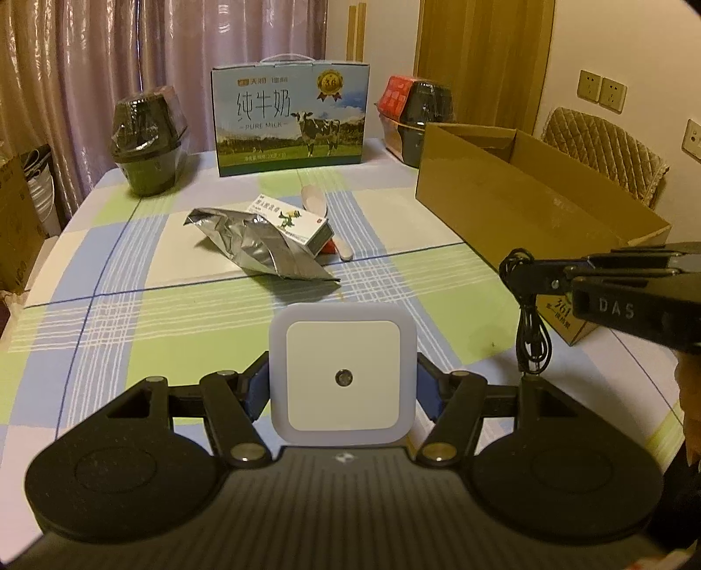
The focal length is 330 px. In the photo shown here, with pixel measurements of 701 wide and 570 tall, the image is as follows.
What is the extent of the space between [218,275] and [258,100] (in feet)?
1.028

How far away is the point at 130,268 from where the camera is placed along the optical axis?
334 millimetres

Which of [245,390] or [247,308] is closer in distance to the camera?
[245,390]

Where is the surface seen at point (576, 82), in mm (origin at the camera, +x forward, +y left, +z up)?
(652, -685, 581)

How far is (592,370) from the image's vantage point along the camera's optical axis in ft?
0.829

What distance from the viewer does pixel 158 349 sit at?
0.256 meters

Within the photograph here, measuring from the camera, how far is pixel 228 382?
0.099m

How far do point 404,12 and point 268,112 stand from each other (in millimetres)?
507

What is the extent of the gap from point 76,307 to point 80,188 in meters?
1.350

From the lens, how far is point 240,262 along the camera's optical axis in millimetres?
342

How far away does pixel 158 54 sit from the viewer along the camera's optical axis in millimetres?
942

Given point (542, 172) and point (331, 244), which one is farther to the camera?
point (542, 172)

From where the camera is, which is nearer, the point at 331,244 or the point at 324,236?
the point at 324,236

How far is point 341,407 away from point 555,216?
27.4cm

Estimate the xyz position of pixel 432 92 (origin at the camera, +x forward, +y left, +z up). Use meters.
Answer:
(0.508, -0.158, 0.336)

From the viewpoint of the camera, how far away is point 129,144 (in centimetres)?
39.1

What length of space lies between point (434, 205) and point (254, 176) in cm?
30.8

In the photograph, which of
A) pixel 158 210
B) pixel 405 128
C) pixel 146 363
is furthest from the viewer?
pixel 405 128

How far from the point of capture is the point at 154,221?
1.362 ft

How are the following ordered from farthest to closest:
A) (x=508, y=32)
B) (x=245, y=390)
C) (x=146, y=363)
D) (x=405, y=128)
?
(x=508, y=32) → (x=405, y=128) → (x=146, y=363) → (x=245, y=390)

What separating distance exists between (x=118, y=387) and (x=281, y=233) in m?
0.218

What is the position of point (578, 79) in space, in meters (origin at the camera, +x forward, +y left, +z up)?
(0.641, -0.688, 0.589)

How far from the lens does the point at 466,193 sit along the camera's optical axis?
1.261ft
